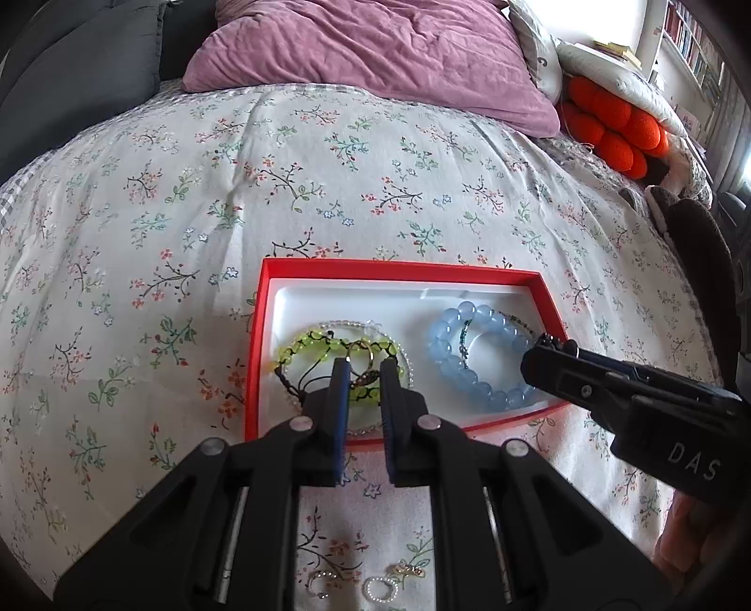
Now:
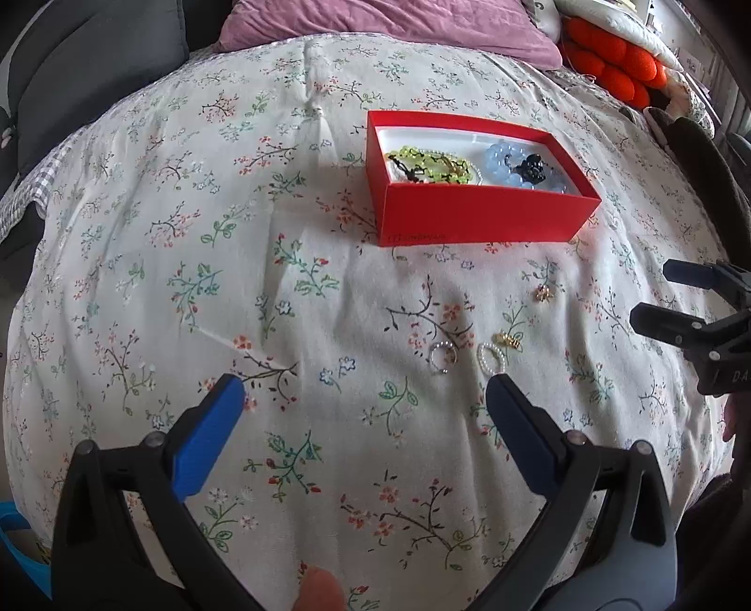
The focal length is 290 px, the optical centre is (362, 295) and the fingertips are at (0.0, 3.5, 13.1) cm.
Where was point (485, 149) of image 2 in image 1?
[437, 310]
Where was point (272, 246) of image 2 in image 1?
[147, 436]
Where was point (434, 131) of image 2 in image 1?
[363, 287]
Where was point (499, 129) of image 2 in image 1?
[463, 276]
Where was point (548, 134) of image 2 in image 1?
[533, 272]
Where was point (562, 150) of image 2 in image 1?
[545, 294]
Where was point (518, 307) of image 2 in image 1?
[430, 536]
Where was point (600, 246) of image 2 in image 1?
[570, 424]
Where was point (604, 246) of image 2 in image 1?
[575, 421]
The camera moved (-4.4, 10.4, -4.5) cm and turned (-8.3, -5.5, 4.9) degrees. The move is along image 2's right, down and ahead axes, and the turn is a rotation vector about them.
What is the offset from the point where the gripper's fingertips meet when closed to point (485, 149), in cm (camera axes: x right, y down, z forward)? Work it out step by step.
Same point in image 1: (437, 310)
Lens distortion: too large to triangulate
Depth by eye ≈ 20.1 cm
Right of the camera ≈ 10.1 cm
Down from the camera ≈ -12.0 cm
From the fingertips = (right, down, depth) − fingertips = (10.1, -12.0, 20.1) − (0.0, 3.5, 13.1) = (10.1, -15.5, 7.0) cm
If I closed now, would that point be between the fingertips? no
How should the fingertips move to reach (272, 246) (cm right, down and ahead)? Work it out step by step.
Same point in image 1: (147, 436)
Lens distortion: too large to triangulate
Depth by eye ≈ 18.4 cm
Right of the camera ≈ -6.0 cm
Down from the camera ≈ -3.3 cm
From the fingertips = (right, down, depth) − fingertips = (-6.0, -3.3, 18.4) − (0.0, 3.5, 13.1) = (-6.0, -6.8, 5.3) cm
If I closed now, would that point be between the fingertips? no
